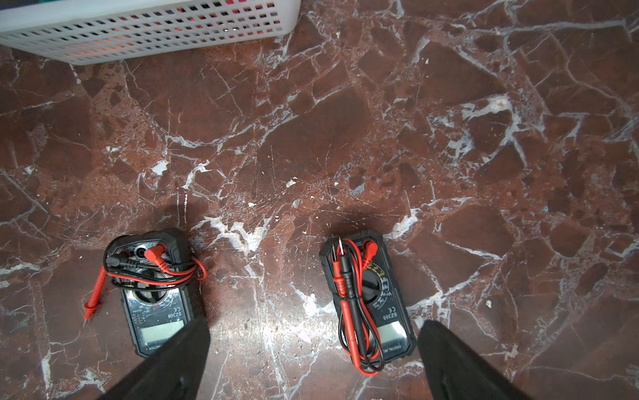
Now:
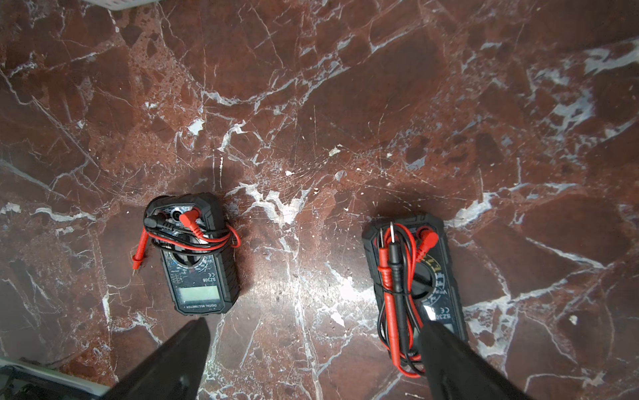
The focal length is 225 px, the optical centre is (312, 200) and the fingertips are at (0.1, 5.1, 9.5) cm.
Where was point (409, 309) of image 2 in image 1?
[361, 312]
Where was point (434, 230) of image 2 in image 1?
[375, 242]
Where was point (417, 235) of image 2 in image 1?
[362, 247]
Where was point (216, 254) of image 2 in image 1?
[182, 287]
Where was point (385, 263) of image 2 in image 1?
[338, 273]
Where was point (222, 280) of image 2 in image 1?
[188, 314]
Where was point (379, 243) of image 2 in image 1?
[333, 257]
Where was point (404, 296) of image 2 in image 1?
[356, 300]
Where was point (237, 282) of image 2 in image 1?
[204, 315]
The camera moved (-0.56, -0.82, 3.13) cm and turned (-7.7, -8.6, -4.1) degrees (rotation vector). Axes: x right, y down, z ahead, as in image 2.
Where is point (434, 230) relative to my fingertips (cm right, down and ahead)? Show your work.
Same point in image 1: (375, 242)
Lens distortion: small
Without the rotation = (375, 242) rotated by (7.7, 8.6, 4.1) degrees = (410, 218)
Parallax in x = 410 − 434 = -24 px
Pixels from centre = 410 − 312 = 98 px
Depth = (focal length × move right − pixels from centre × move ahead) / parallax = (225 × (-0.56) − 98 × 3.13) / (-24) = (-126 − 306.74) / (-24) = -432.74 / (-24) = 18.0 cm
Right of the camera ≈ 9.8 cm
Down from the camera ≈ 2.2 cm
From the fingertips = (right, down, depth) − fingertips = (9.8, 2.2, 18.0) − (0.1, 5.1, 9.5) = (9.7, -2.9, 8.5) cm
Between the fingers? no
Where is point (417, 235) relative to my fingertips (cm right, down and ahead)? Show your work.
Same point in image 1: (362, 247)
Lens distortion: small
Without the rotation = (362, 247) rotated by (7.7, 8.6, 4.1) degrees = (395, 222)
Parallax in x = 395 − 417 = -22 px
Pixels from centre = 395 − 312 = 83 px
Depth = (focal length × move right − pixels from centre × move ahead) / parallax = (225 × (-0.56) − 83 × 3.13) / (-22) = (-126 − 259.79) / (-22) = -385.79 / (-22) = 17.5 cm
Right of the camera ≈ 8.2 cm
Down from the camera ≈ 2.5 cm
From the fingertips = (right, down, depth) − fingertips = (8.2, 2.5, 17.5) − (0.1, 5.1, 9.5) = (8.1, -2.6, 8.0) cm
Between the fingers? no
